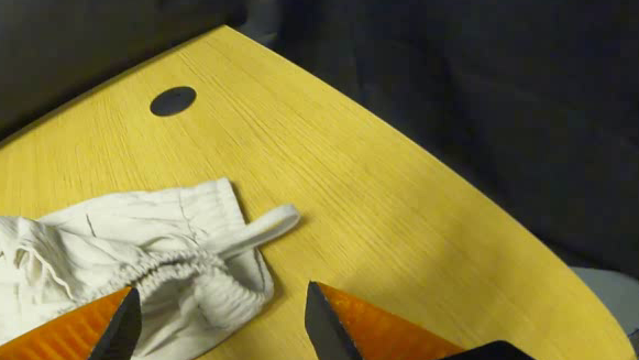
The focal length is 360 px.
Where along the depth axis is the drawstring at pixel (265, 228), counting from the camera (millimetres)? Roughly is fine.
~226 millimetres
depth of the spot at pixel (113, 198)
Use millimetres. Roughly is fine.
~256 millimetres
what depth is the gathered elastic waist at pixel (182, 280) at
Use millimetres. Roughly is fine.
~186 millimetres
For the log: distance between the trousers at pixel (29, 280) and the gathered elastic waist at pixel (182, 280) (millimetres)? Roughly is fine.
~112 millimetres
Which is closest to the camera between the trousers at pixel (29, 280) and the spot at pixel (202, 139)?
The trousers at pixel (29, 280)
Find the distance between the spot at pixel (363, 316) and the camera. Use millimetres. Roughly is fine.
~125 millimetres
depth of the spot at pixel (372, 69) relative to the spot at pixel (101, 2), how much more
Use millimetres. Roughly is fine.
~355 millimetres
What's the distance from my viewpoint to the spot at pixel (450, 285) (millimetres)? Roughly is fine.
~208 millimetres
